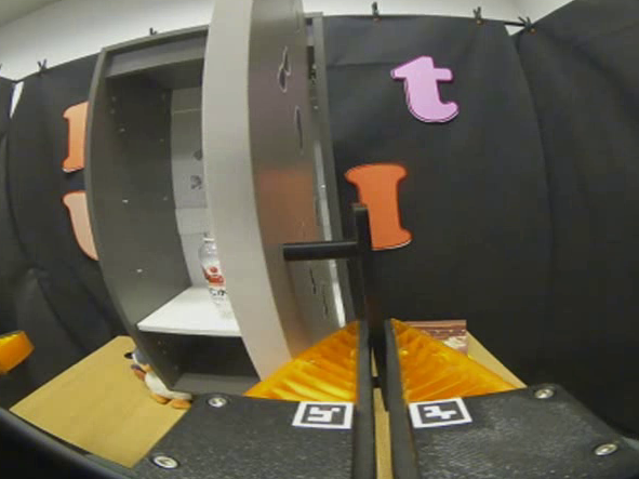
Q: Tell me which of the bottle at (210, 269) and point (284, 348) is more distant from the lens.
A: the bottle at (210, 269)
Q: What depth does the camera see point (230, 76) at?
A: 0.076 meters
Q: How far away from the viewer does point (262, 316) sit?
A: 0.093 meters
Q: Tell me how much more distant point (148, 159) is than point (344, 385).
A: 0.166 meters
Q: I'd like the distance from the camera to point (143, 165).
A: 0.245 meters
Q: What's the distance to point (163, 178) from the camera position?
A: 0.280 meters
